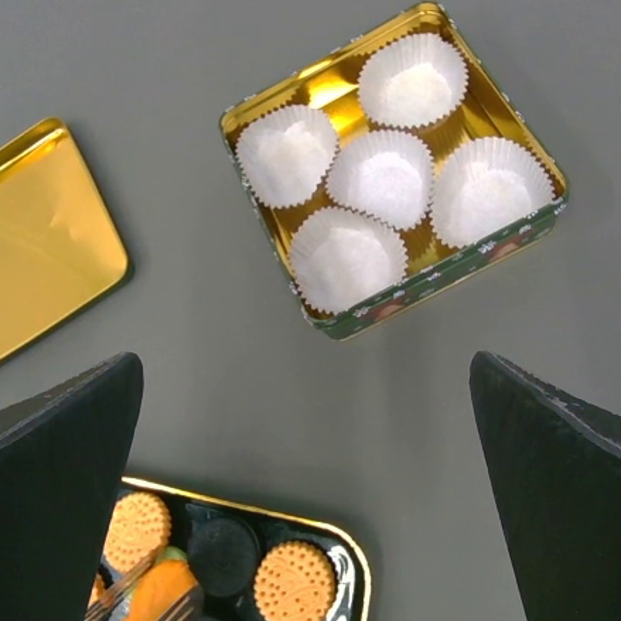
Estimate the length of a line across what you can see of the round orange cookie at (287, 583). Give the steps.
Real size ≈ 4.7 cm
Edge pixels: (255, 583), (334, 583)
Size in the image = 334 − 255 = 79 px
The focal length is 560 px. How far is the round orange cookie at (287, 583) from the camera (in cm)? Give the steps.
Depth = focal length × real size ÷ size in the image = 560 × 4.7 ÷ 79 = 33.3 cm
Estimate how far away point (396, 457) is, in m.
0.333
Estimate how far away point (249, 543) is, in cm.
32.7
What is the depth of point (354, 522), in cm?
32.9
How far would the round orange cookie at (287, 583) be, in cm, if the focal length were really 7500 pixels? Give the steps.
Depth = focal length × real size ÷ size in the image = 7500 × 4.7 ÷ 79 = 446.2 cm
